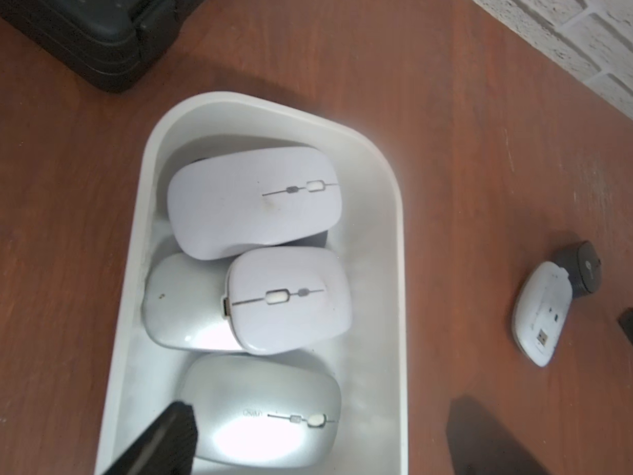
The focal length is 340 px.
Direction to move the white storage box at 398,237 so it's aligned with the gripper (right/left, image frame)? left
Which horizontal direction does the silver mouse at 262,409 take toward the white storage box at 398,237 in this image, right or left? right
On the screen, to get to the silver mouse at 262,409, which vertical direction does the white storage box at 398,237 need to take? down
